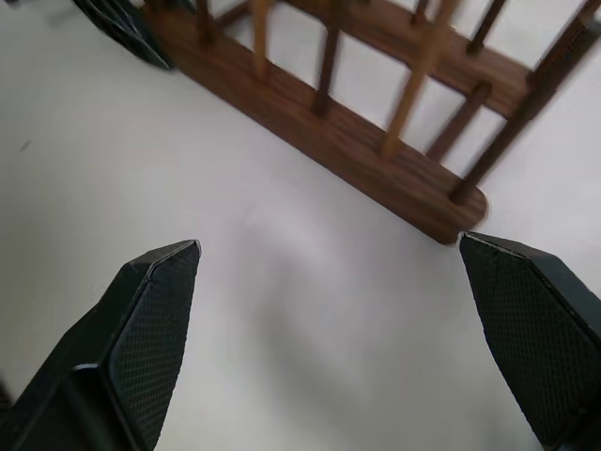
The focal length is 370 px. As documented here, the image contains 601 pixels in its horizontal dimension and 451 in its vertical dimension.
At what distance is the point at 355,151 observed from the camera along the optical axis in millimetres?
176

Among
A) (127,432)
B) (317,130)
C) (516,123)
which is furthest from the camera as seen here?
(317,130)

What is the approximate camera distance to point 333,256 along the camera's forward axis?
177mm

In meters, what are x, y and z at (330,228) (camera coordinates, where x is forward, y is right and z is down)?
(0.184, 0.017, 0.002)

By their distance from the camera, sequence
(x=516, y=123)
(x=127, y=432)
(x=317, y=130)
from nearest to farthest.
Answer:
(x=127, y=432), (x=516, y=123), (x=317, y=130)

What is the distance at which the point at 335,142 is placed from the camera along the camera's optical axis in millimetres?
178

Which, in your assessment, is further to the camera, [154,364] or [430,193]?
[430,193]

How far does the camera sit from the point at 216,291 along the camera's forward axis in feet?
0.539

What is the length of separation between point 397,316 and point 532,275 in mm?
96

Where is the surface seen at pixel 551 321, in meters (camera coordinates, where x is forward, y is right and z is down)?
(0.066, 0.046, 0.017)

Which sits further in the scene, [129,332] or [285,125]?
[285,125]

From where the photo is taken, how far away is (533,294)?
2.79 inches

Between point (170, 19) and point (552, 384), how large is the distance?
0.772ft

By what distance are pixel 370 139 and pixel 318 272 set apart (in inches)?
2.70

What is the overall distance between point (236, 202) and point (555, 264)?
0.143m

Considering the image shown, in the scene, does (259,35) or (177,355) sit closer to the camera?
(177,355)

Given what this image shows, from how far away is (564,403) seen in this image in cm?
6.2

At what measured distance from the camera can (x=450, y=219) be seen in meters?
0.164

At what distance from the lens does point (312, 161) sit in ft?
0.667

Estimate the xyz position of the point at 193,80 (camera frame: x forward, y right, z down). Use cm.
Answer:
(22.3, -6.2, -8.8)

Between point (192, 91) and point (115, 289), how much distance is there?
182mm

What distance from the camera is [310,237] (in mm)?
181
